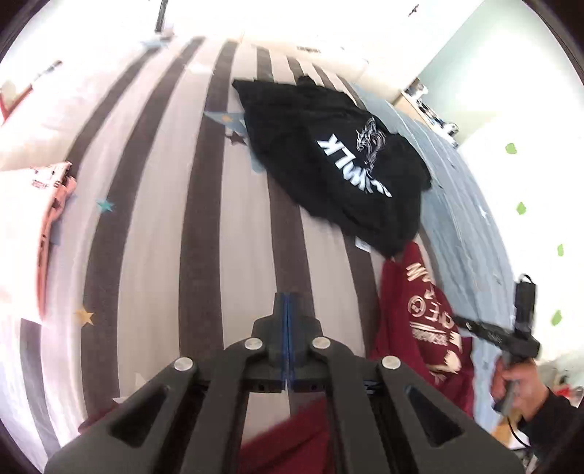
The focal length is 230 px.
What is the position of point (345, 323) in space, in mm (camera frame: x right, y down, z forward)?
(68, 91, 249)

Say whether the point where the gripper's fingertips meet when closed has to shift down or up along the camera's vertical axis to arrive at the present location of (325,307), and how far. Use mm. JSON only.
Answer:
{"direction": "down", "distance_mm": 35}

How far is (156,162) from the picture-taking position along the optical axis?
0.777 ft

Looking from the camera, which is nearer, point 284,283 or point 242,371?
point 242,371

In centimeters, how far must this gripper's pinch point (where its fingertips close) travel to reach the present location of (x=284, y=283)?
11.0

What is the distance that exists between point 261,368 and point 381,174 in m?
0.374

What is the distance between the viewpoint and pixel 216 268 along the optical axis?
0.714ft

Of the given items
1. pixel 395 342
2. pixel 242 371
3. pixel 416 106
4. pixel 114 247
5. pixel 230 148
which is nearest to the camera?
pixel 242 371

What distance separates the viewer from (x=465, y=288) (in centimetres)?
40.8

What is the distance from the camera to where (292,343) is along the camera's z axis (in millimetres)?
81

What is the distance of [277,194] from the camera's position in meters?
0.289

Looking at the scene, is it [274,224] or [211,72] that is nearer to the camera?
[274,224]

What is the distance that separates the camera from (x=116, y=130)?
0.745 ft

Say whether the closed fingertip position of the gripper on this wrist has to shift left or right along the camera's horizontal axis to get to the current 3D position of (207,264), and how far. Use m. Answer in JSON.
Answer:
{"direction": "left", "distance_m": 0.079}

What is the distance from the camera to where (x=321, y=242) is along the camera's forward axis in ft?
0.934

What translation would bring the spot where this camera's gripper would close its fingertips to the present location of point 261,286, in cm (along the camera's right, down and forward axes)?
(-2.6, 0.7, 9.9)

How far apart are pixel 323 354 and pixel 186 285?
16.6 centimetres

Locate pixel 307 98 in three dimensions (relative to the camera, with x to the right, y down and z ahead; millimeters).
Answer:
(34, -249, 325)

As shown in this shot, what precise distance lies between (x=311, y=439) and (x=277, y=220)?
253 mm

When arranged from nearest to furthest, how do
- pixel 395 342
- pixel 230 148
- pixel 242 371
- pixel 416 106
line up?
1. pixel 242 371
2. pixel 395 342
3. pixel 230 148
4. pixel 416 106

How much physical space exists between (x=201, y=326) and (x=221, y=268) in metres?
0.062

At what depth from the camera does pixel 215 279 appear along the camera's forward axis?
0.213 metres

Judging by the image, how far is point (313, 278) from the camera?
257mm

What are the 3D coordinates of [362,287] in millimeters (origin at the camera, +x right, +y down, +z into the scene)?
(99, 54, 281)

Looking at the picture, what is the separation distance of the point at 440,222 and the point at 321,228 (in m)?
0.373

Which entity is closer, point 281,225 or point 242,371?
point 242,371

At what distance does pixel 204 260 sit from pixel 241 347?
15.6 centimetres
